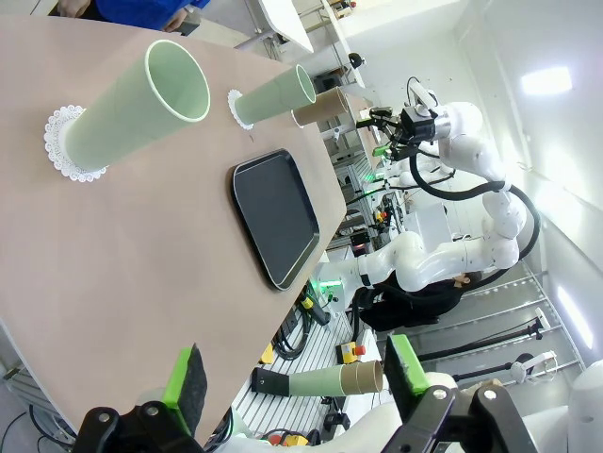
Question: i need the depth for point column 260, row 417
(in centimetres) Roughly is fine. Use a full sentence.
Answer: Point column 260, row 417 has a depth from the camera of 73 centimeters.

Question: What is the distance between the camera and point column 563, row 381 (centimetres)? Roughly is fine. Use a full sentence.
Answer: In this image, the depth of point column 563, row 381 is roughly 238 centimeters.

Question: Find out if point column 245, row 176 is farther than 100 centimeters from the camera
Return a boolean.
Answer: False

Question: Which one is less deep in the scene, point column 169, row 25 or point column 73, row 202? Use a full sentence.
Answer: In the depth comparison of point column 169, row 25 and point column 73, row 202, the closer one is point column 73, row 202.

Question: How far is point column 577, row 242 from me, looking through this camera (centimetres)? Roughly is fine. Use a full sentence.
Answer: The camera sees point column 577, row 242 at a depth of 275 centimeters.

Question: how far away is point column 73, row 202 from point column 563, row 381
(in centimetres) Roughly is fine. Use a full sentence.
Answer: The segment joining point column 563, row 381 and point column 73, row 202 has a length of 384 centimeters.

